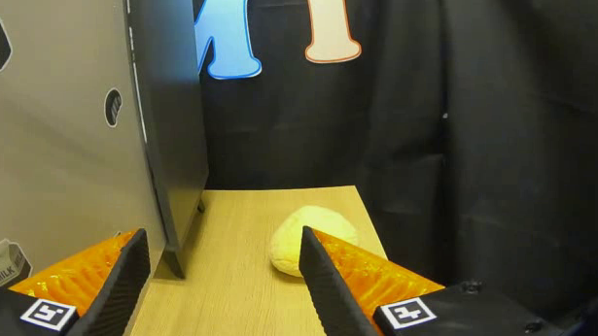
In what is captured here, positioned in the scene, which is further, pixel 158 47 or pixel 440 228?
pixel 440 228

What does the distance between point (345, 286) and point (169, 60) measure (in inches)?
16.74

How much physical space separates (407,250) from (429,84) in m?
0.635

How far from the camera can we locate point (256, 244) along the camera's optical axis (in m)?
0.672

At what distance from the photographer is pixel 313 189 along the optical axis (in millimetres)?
902

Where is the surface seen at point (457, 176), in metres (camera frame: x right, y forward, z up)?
(0.466, 0.831, -0.050)

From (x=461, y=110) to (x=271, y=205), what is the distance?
591 millimetres

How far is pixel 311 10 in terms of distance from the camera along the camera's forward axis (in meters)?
0.716

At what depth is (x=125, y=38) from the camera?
0.276 metres

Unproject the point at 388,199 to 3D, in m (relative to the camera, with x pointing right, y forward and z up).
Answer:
(0.288, 0.970, -0.122)

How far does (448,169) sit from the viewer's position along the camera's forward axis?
2.812ft

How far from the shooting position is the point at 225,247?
655 millimetres

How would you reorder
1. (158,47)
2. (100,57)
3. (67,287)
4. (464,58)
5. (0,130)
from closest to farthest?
(67,287) < (0,130) < (100,57) < (158,47) < (464,58)

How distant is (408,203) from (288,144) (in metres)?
0.454

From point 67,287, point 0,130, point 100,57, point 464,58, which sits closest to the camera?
point 67,287

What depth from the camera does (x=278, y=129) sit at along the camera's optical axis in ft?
2.741

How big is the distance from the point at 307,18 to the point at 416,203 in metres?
0.712

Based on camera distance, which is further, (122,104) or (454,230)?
(454,230)

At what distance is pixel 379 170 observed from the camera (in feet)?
3.072

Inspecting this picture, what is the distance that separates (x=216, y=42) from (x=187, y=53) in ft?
0.748

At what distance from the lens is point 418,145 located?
2.895 ft

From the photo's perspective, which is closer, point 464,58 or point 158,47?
point 158,47

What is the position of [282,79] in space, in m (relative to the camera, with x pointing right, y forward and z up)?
(-0.038, 0.777, 0.261)
